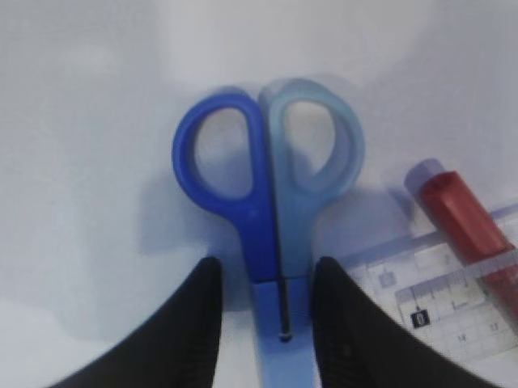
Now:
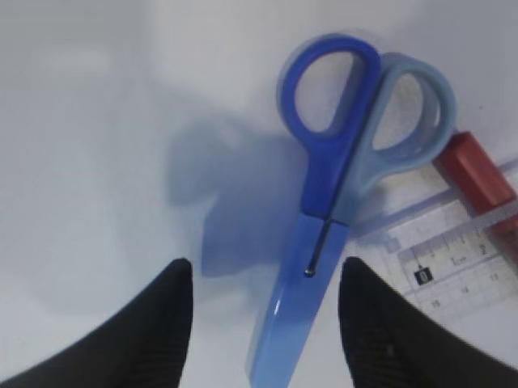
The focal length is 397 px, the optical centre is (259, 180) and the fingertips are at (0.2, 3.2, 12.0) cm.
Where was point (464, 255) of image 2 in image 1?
[466, 300]
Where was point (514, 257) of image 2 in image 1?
[516, 308]
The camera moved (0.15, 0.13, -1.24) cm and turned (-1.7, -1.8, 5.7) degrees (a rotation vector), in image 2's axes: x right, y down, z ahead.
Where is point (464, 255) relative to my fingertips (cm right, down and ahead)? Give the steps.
Same point in image 1: (466, 300)
Lens distortion: small
Without the rotation = (466, 300) rotated by (1.7, 1.8, -5.7) degrees = (491, 267)
Parallax in x = 491 - 464 = 27 px
Pixels from centre = 491 - 259 = 232 px
Depth = (focal length × move right - pixels from centre × move ahead) / parallax = (397 × 0.15 - 232 × (-1.24)) / 27 = (59.55 - (-287.68)) / 27 = 347.23 / 27 = 12.9 cm
Right of the camera = (x - centre x) × depth / focal length = (464 - 259) × 12.9 / 397 = 6.7 cm
Down from the camera = (y - centre y) × depth / focal length = (255 - 180) × 12.9 / 397 = 2.4 cm
From the fingertips = (right, down, depth) - fingertips = (6.7, 2.4, 12.9) - (0.2, 3.2, 12.0) = (6.5, -0.8, 0.9) cm
Would closing now pinch that exact spot? no
